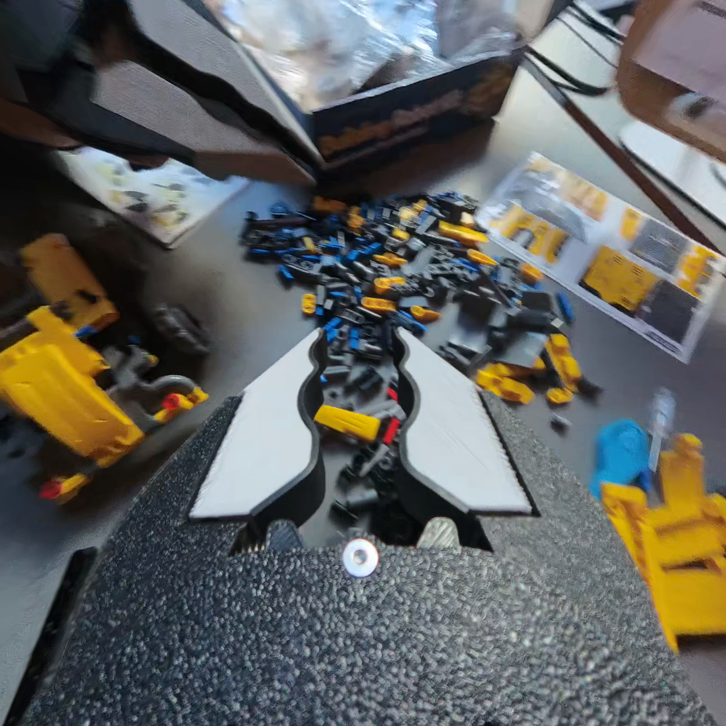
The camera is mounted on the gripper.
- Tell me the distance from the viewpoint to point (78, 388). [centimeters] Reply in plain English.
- Point (78, 388) lies at roughly 14.4cm from the camera.
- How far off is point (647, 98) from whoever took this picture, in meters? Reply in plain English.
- The estimated depth of point (647, 98) from the camera is 0.229m.
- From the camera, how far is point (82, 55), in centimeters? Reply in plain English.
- In camera coordinates, point (82, 55) has a depth of 13.1cm.
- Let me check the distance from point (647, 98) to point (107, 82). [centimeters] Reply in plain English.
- The 3D distance between point (647, 98) and point (107, 82) comes to 34.9cm.
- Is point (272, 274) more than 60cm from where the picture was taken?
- No
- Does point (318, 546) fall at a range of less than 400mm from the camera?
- Yes
